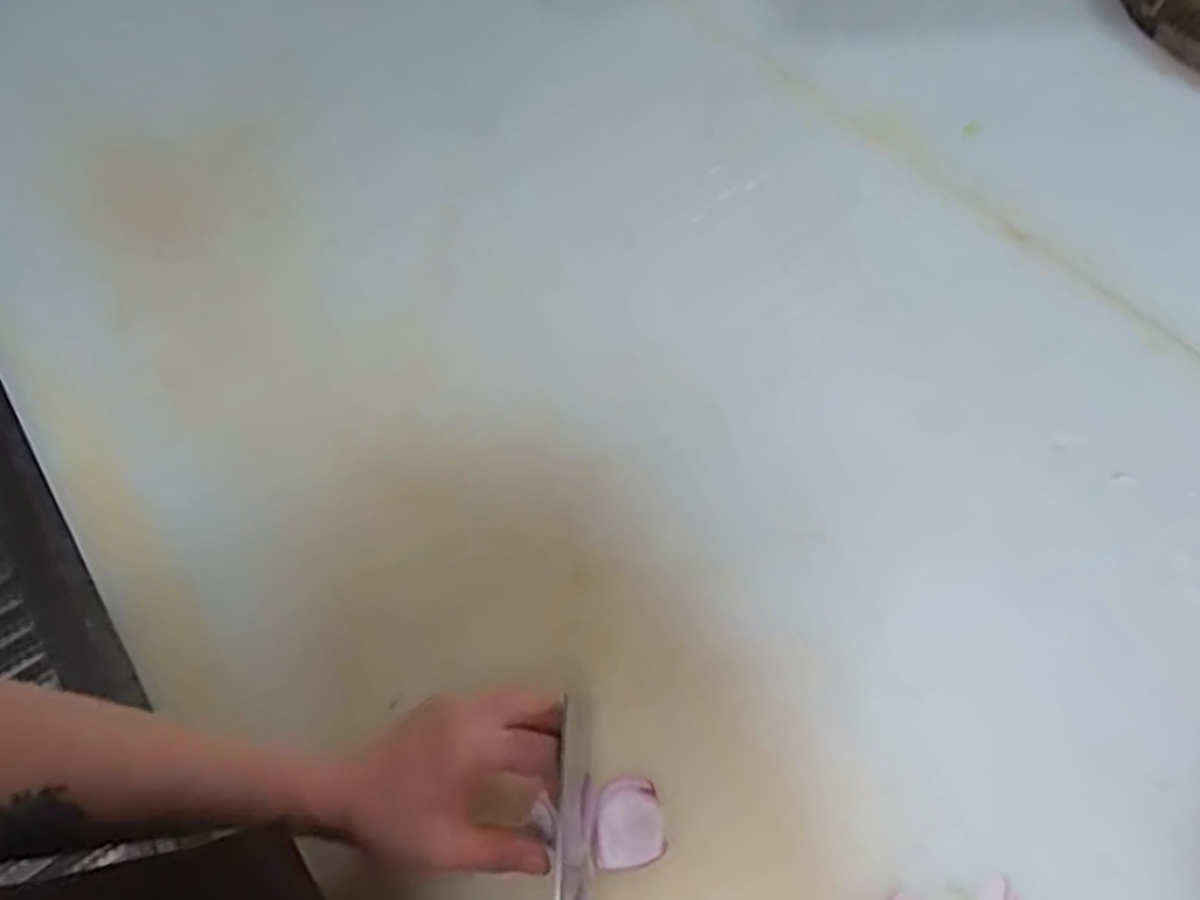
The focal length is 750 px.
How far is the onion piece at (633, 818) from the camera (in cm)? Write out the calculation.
Opposite edges: (628, 775), (628, 872)
Physical span ≈ 5.7 cm
Apparent span = 872 − 775 = 97 px
Distance from the camera = focal length × physical span ÷ apparent span = 750 × 5.7 ÷ 97 = 44.1 cm
